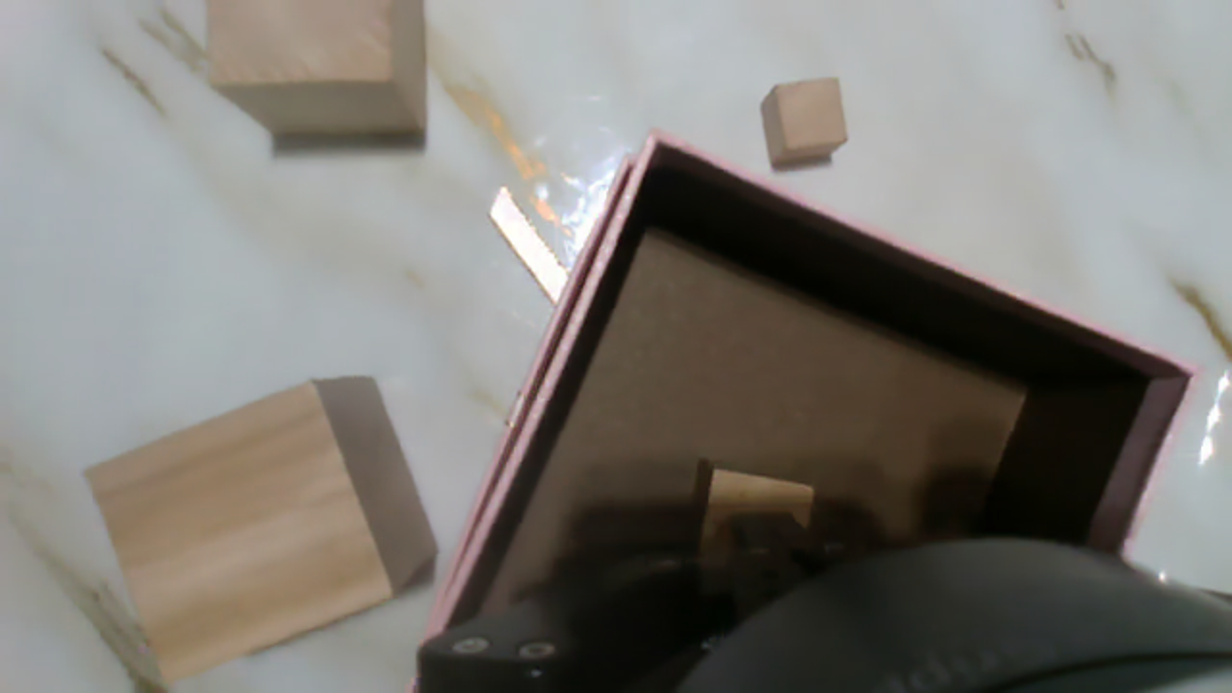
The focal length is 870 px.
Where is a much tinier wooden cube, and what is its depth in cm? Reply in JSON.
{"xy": [803, 118], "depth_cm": 26.0}
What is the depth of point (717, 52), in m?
0.280
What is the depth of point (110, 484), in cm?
21.6
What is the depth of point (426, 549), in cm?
26.0
